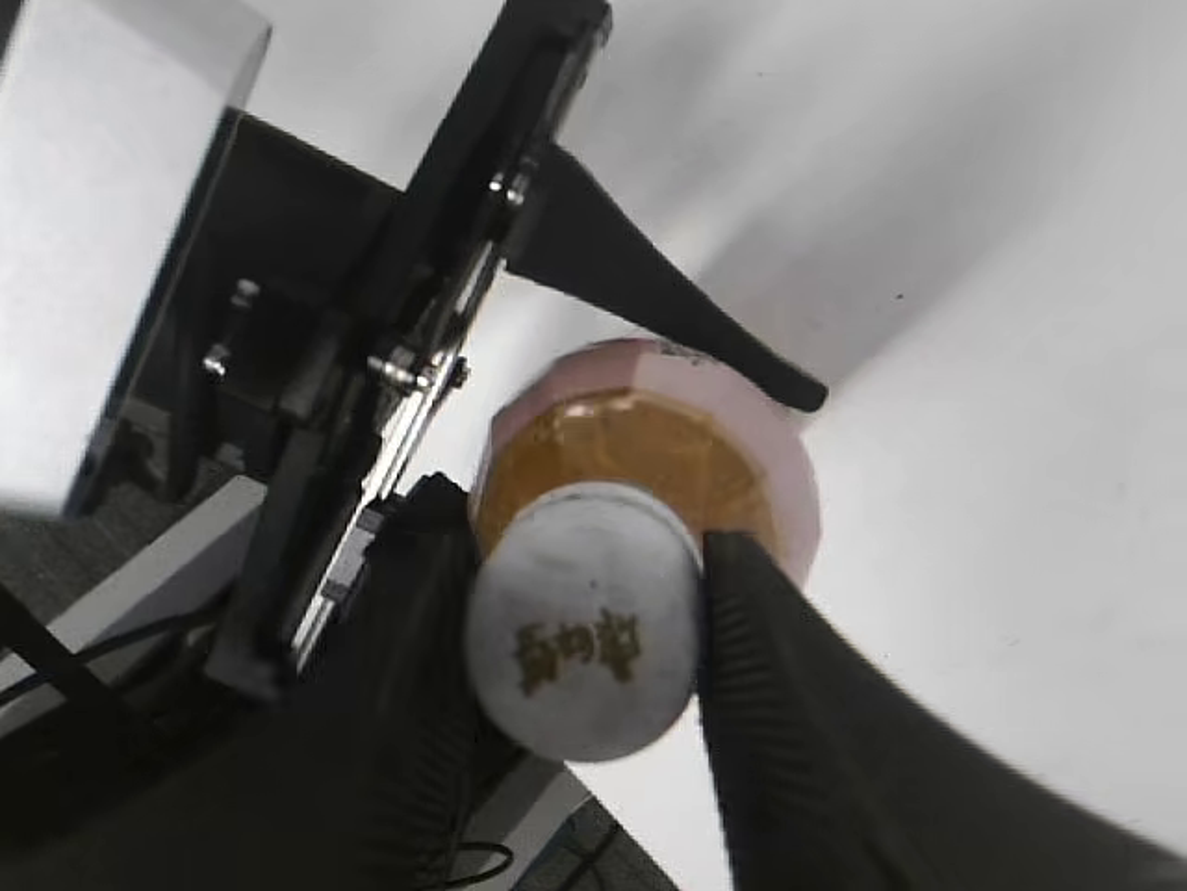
### What's the grasp width for the small round white ribbed cap?
a: 3.1 inches
b: 1.8 inches
c: 1.0 inches
d: 5.3 inches
c

